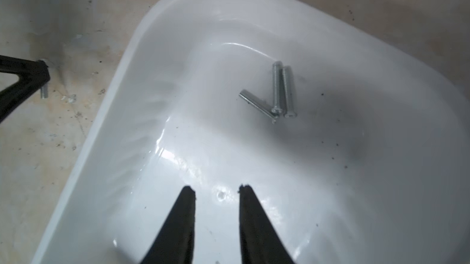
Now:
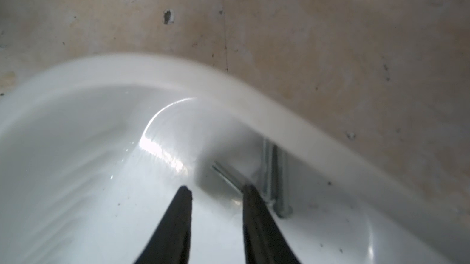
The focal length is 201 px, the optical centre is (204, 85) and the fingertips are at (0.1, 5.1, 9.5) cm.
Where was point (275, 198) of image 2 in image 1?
[283, 109]
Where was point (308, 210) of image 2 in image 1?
[309, 116]
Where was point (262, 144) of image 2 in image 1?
[273, 71]
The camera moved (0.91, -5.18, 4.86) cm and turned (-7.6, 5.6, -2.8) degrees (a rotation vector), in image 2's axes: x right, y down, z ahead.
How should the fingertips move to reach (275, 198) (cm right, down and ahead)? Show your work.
In image 1: (283, 109)
Lens distortion: small
Corrected for the turn = (283, 109) rotated by (7.6, -5.6, 2.8) degrees = (260, 85)
Shift in y = 85 − 198 = -113 px
Pixels from centre = 85 − 85 = 0 px
Depth = (focal length × move down − pixels from centre × move ahead) ÷ shift = (201 × (-5.18) − 0 × 4.86) ÷ (-113) = (-1041.18 − 0) ÷ (-113) = -1041.18 ÷ (-113) = 9.2 cm
Right of the camera ≈ 3.3 cm
Down from the camera ≈ 4.9 cm
From the fingertips = (right, down, depth) − fingertips = (3.3, 4.9, 9.2) − (0.1, 5.1, 9.5) = (3.2, -0.2, -0.3) cm
Between the fingers? maybe
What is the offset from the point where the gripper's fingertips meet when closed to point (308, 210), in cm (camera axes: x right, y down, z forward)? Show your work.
In image 1: (309, 116)
Lens distortion: small
Corrected for the turn = (309, 116) rotated by (7.6, -5.6, 2.8) degrees = (283, 93)
Shift in y = 93 − 210 = -117 px
Pixels from centre = 93 − 85 = 8 px
Depth = (focal length × move down − pixels from centre × move ahead) ÷ shift = (201 × (-5.18) − 8 × 4.86) ÷ (-117) = (-1041.18 − 38.88) ÷ (-117) = -1080.06 ÷ (-117) = 9.2 cm
Right of the camera ≈ 4.8 cm
Down from the camera ≈ 5.4 cm
From the fingertips = (right, down, depth) − fingertips = (4.8, 5.4, 9.2) − (0.1, 5.1, 9.5) = (4.7, 0.3, -0.3) cm
Between the fingers? maybe
